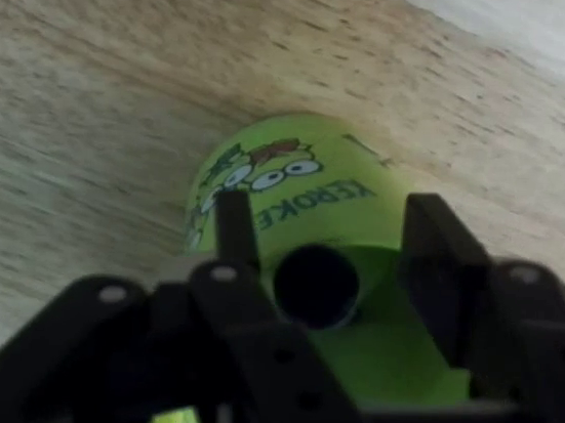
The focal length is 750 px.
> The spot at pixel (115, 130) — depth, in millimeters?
263 millimetres
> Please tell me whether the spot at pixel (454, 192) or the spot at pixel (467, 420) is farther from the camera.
the spot at pixel (454, 192)
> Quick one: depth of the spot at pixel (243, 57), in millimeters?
257 millimetres
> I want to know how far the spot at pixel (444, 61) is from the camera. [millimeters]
267 millimetres
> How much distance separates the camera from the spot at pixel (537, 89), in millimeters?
275 millimetres
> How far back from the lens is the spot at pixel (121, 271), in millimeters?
290 millimetres
